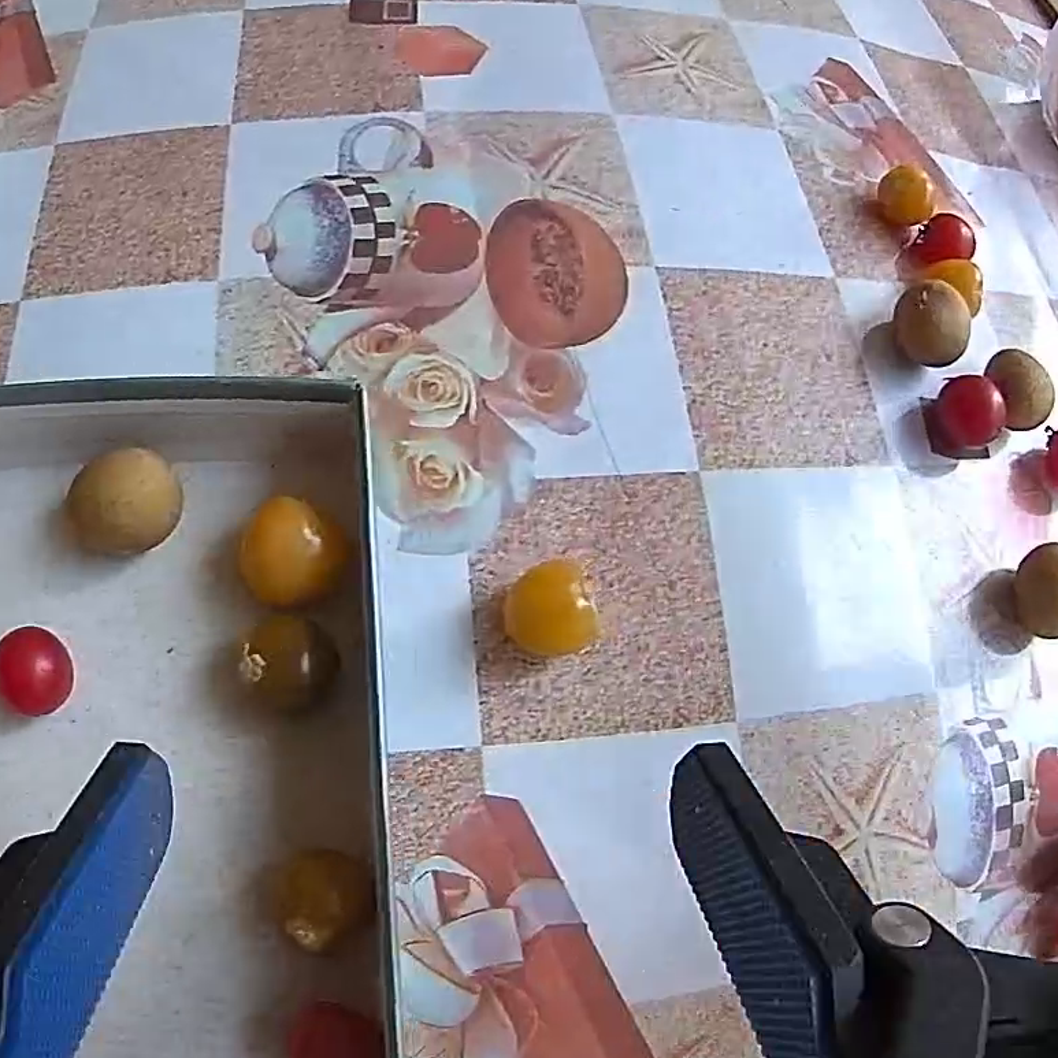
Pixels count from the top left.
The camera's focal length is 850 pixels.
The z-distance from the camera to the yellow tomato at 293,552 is 7.1 in.
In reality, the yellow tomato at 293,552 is 0.9 in wide.
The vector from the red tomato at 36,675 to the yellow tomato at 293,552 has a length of 2.6 in.
